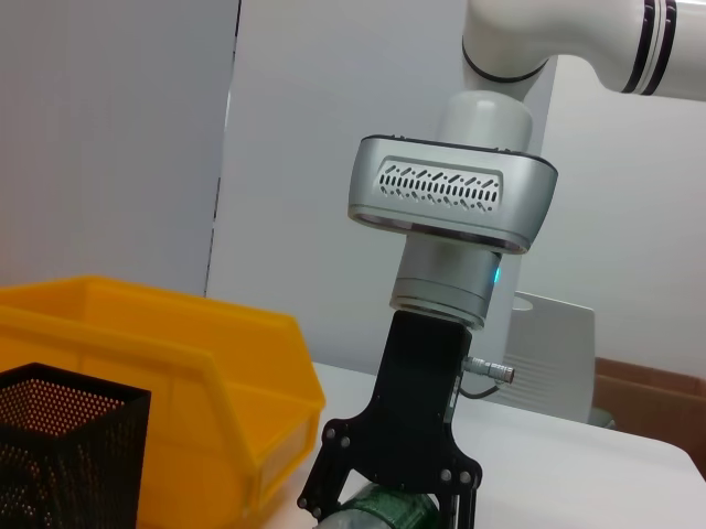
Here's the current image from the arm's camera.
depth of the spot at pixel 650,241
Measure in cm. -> It's about 244.0 centimeters away.
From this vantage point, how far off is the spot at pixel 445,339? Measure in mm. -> 380 millimeters or so.
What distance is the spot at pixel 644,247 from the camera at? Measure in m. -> Roughly 2.447 meters.
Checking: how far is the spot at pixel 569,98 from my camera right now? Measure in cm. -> It's about 240.9 centimeters away.
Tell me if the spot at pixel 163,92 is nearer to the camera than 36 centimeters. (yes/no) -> No.
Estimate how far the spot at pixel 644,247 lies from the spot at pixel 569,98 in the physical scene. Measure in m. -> ~0.601 meters
